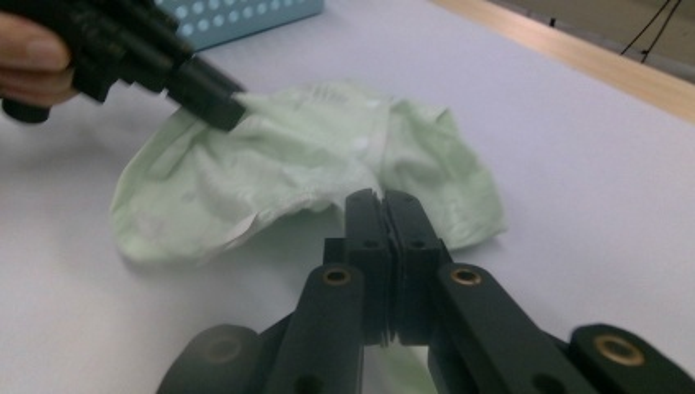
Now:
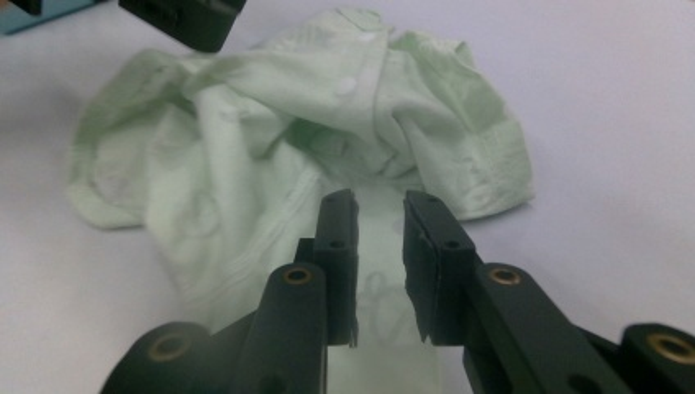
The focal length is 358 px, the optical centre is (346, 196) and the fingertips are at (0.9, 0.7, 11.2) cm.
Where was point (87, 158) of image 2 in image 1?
[131, 203]
